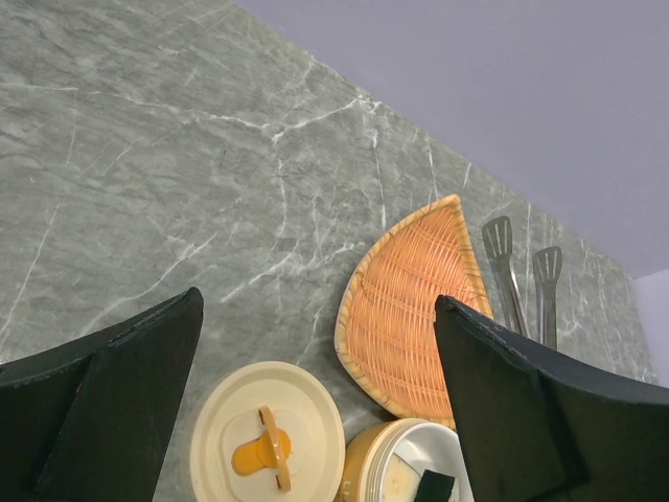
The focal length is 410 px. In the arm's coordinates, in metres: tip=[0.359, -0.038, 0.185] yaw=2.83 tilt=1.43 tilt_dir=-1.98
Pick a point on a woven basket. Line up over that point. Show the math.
Woven basket: at (423, 260)
Spot straight below the gripper: (178, 384)
Error right in the image ≈ 0.213 m
Error up in the image ≈ 0.147 m
Image right, in the arm's axes = (cos(yaw), sin(yaw)) = (cos(2.83), sin(2.83)) = (-0.952, 0.307)
Image up, in the arm's axes = (-sin(yaw), cos(yaw)) = (-0.307, -0.952)
Move = error right × image right + error up × image up = 0.213 × (-0.952, 0.307) + 0.147 × (-0.307, -0.952) = (-0.248, -0.075) m
Target = tip + move = (0.359, -0.038) + (-0.248, -0.075) = (0.111, -0.113) m
Distance to move = √((-0.248)² + (-0.075)²) = 0.259 m
Lined up before moving (within 0.02 m)? 0.259 ≥ 0.02, so no
